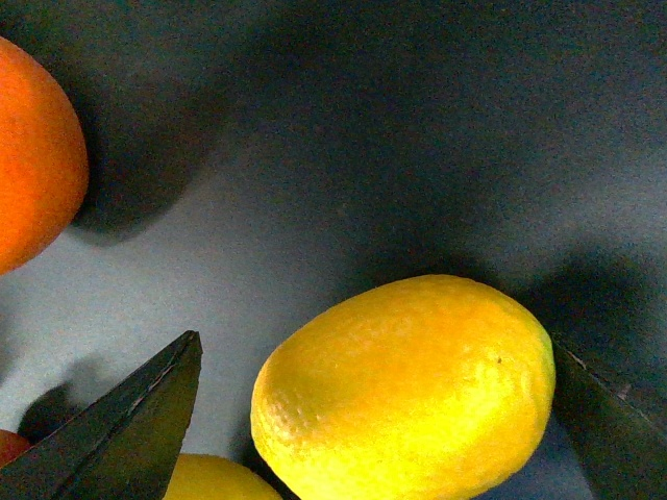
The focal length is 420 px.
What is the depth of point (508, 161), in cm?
11.2
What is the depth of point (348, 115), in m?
0.128
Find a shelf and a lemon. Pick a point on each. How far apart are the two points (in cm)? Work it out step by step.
Shelf: pixel (366, 157), depth ≈ 12.7 cm
Lemon: pixel (405, 384), depth ≈ 8.3 cm
Difference across the image ≈ 5.6 cm
Depth difference = 12.7 - 8.3 = 4.4 cm
Distance = √(difference across the image² + depth difference²) = √(5.6² + 4.4²) = 7.1 cm
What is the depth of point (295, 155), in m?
0.137
